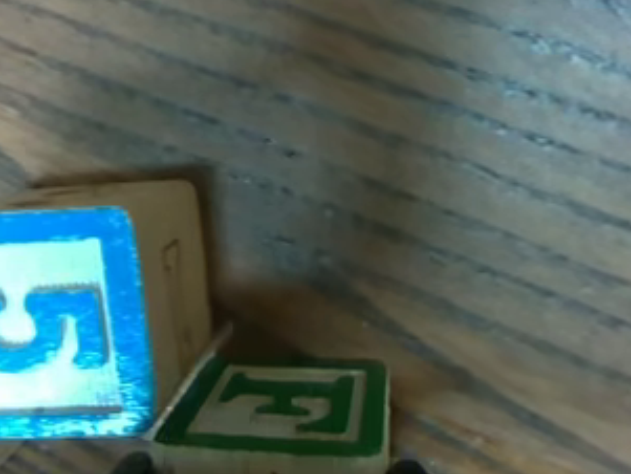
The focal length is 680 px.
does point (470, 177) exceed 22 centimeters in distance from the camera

No.

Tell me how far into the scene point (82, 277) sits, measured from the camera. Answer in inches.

3.3 inches.

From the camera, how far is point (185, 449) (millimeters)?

83 millimeters.

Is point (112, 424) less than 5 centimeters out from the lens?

No.

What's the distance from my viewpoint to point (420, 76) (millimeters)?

104 millimeters.

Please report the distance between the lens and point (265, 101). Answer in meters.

0.107 meters.

